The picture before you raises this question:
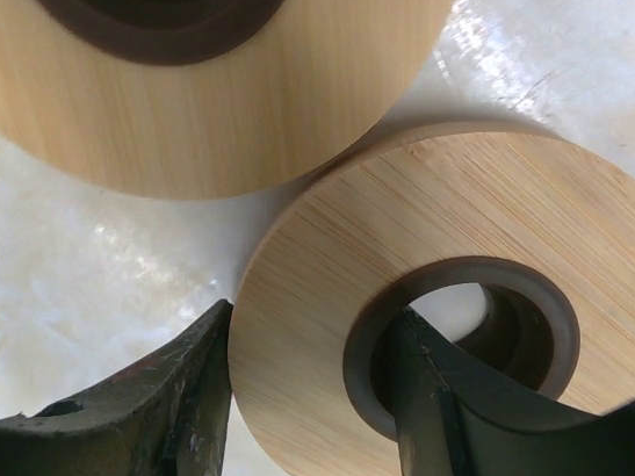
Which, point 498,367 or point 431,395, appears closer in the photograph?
point 431,395

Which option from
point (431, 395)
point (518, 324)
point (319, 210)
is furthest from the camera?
point (518, 324)

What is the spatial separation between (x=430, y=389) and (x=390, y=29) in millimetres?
69

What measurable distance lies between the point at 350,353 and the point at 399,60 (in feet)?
0.229

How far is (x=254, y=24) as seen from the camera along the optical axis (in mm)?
100

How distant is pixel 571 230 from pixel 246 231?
0.282 ft

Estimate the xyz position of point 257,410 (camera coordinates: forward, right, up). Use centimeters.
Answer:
(13.2, -1.6, -4.5)

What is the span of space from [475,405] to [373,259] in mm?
50

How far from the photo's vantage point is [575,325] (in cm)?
12.6

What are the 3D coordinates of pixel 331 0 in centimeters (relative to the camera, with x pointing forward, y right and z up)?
(9.8, 0.3, 4.6)

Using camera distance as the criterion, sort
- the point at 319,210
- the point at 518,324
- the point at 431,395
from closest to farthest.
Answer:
the point at 431,395
the point at 319,210
the point at 518,324

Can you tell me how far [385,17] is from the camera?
9.9cm

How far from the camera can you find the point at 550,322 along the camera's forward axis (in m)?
0.126

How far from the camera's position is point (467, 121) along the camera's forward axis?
119mm

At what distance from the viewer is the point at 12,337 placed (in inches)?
6.52

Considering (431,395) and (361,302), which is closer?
(431,395)

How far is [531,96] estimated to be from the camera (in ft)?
0.420

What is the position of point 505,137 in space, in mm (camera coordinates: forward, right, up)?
(107, 41, 22)

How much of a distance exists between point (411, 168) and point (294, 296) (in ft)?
0.133

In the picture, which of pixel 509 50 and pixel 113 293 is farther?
pixel 113 293

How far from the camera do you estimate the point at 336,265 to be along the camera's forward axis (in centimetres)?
11.7

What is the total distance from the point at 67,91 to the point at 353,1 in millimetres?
63

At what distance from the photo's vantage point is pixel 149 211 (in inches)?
5.73
